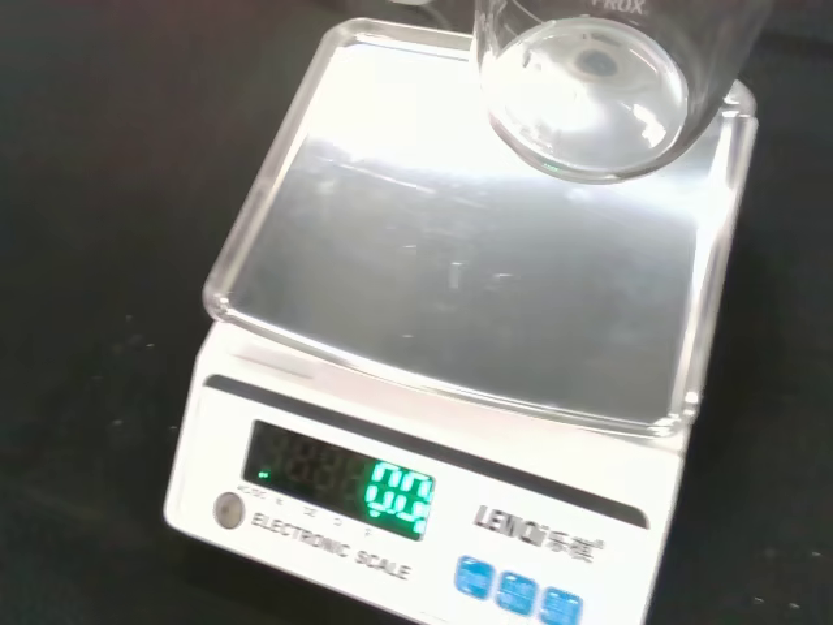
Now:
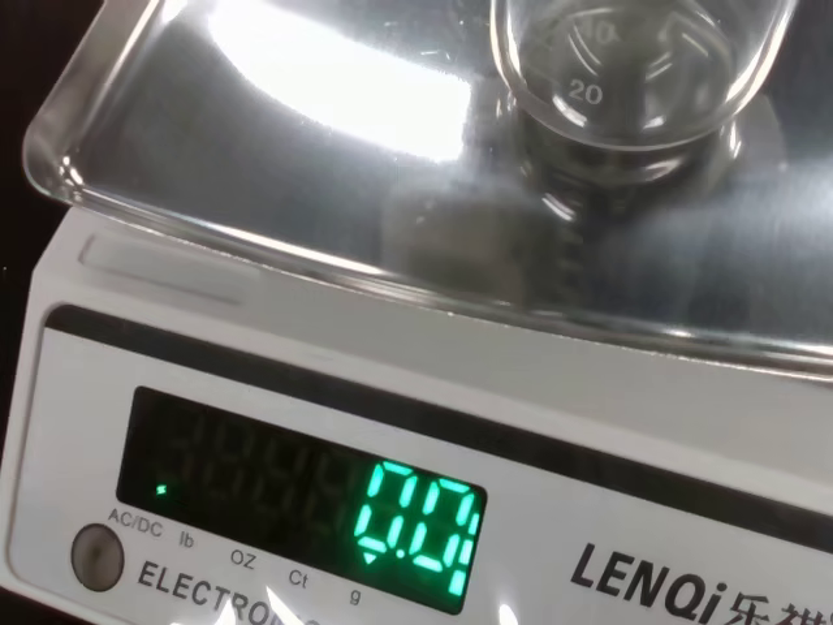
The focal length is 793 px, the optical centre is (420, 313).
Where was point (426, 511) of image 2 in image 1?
[404, 489]
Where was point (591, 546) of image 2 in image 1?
[484, 506]
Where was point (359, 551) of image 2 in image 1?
[369, 509]
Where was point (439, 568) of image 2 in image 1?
[410, 519]
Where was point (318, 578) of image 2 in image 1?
[348, 522]
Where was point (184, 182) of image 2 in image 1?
[284, 315]
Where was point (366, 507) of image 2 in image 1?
[374, 486]
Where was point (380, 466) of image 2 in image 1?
[382, 465]
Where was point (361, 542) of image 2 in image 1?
[369, 505]
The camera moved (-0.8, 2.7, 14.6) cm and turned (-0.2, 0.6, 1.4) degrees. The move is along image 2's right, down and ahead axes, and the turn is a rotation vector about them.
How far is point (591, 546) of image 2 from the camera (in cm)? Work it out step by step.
In image 1: (484, 506)
Lens distortion: small
Without the rotation = (484, 506) rotated by (0.2, -0.6, -1.4) degrees = (480, 501)
Shift in x = 480 - 591 = -111 px
Pixels from centre = 480 - 420 = 60 px
Depth = (focal length · move right - pixels from centre · move ahead) / shift = (793 · (-0.8) - 60 · 14.6) / (-111) = (-634.4 - 876) / (-111) = -1510.4 / (-111) = 13.6 cm
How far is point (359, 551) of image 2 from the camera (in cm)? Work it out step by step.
In image 1: (369, 509)
Lens distortion: small
Without the rotation = (369, 509) rotated by (0.2, -0.6, -1.4) degrees = (365, 507)
Shift in y = 507 - 551 = -44 px
Pixels from centre = 507 - 313 = 194 px
Depth = (focal length · move down - pixels from centre · move ahead) / shift = (793 · 2.7 - 194 · 14.6) / (-44) = (2141.1 - 2832.4) / (-44) = -691.3 / (-44) = 15.7 cm
